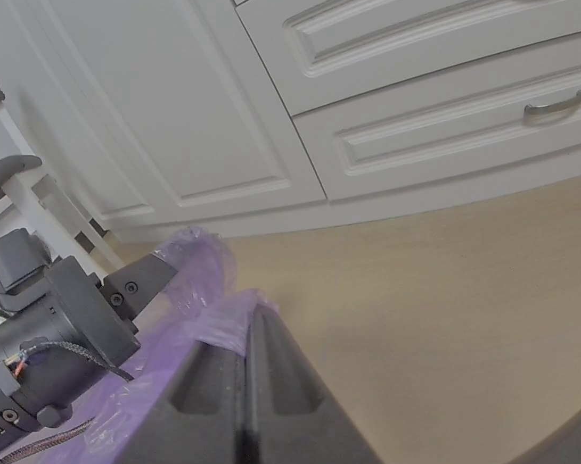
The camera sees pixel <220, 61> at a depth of 34.9 cm.
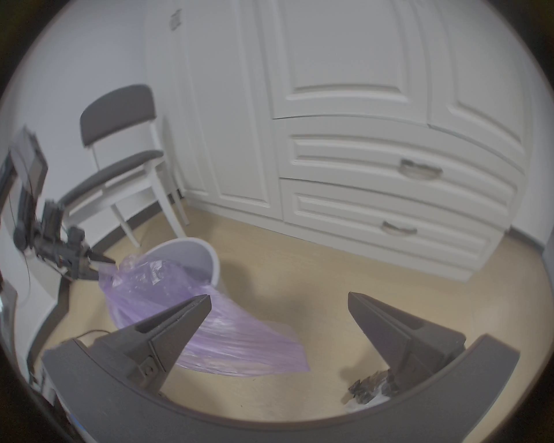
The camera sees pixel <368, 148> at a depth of 30.3 cm.
